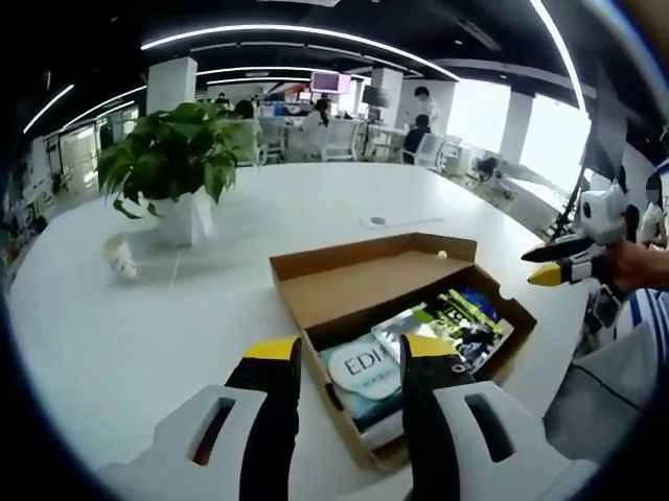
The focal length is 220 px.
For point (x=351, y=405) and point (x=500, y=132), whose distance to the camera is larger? The farther one is point (x=500, y=132).
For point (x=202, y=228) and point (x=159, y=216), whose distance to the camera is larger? The farther one is point (x=202, y=228).
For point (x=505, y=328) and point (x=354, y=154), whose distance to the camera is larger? The farther one is point (x=354, y=154).
